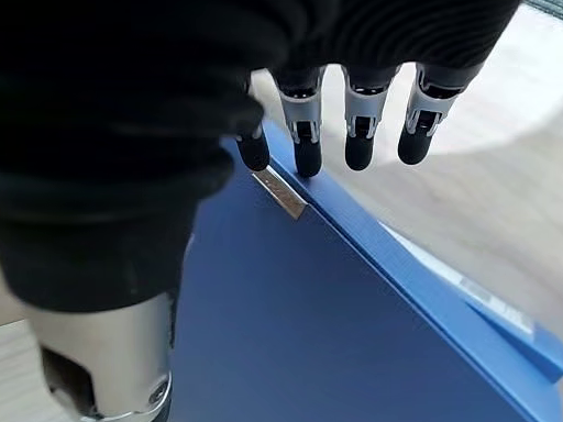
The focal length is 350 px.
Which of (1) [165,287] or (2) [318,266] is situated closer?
(1) [165,287]

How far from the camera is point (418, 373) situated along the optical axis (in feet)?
0.441

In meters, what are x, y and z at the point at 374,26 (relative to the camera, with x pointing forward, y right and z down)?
(0.076, 0.019, -0.038)

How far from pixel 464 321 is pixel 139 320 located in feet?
0.427

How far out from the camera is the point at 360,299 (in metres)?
0.143

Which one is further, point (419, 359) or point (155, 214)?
point (419, 359)

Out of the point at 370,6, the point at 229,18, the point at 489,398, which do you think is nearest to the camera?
the point at 229,18

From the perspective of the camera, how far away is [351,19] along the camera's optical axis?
0.241 feet

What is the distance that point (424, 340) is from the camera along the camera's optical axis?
0.425 feet

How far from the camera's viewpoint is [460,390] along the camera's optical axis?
125 mm

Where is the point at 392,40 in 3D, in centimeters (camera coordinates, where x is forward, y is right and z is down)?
(8.1, 2.5, -3.8)

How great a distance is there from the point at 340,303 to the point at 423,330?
3.5 centimetres

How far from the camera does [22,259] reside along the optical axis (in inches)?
2.18

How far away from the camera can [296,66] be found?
0.092m

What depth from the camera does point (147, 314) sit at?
0.066 metres

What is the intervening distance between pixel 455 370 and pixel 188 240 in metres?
0.114

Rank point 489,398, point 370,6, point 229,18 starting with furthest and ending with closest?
1. point 489,398
2. point 370,6
3. point 229,18

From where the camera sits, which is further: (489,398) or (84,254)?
(489,398)

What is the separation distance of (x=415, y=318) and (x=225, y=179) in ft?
0.332

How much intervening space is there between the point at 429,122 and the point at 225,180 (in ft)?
0.344

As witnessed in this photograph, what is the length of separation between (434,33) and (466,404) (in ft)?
0.413

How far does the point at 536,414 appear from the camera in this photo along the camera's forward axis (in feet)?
0.380

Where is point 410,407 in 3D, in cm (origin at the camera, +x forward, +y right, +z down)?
(14.1, 5.5, 8.3)
